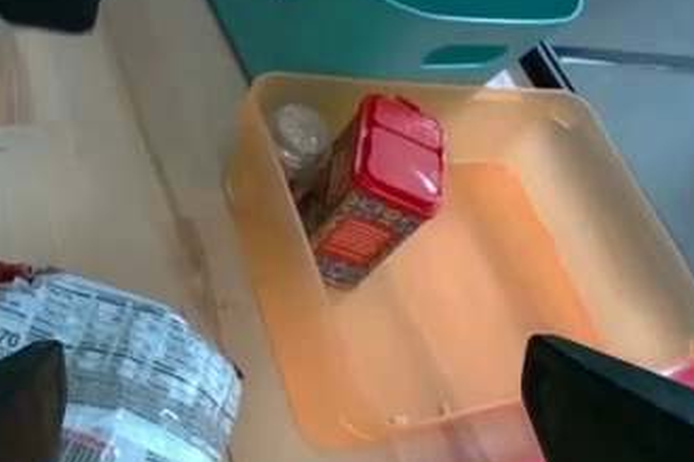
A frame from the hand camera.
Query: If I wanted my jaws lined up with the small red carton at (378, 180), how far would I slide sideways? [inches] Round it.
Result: Right 2 in.
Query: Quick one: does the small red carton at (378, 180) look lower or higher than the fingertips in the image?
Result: Higher.
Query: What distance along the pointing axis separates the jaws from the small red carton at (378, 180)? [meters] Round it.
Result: Around 0.21 m.
